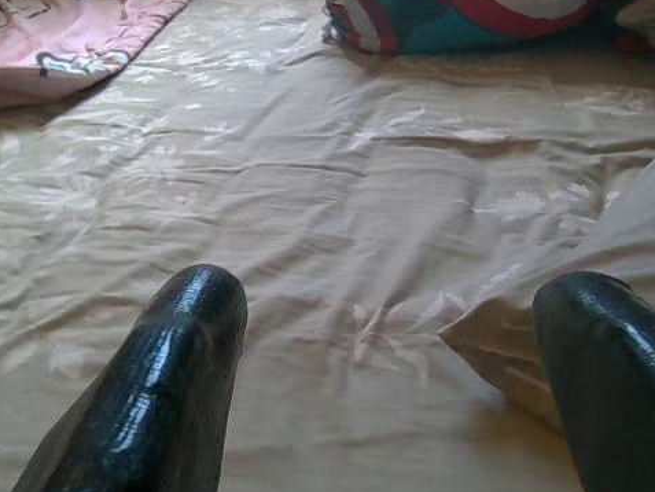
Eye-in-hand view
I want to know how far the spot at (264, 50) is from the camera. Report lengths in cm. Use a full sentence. Judging by eye, the spot at (264, 50) is 97.6 centimeters from the camera.
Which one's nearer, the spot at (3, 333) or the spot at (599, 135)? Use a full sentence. Of the two, the spot at (3, 333) and the spot at (599, 135), the one nearest the camera is the spot at (3, 333).
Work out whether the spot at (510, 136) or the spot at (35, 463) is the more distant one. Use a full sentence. In this photo, of the spot at (510, 136) and the spot at (35, 463), the more distant one is the spot at (510, 136).
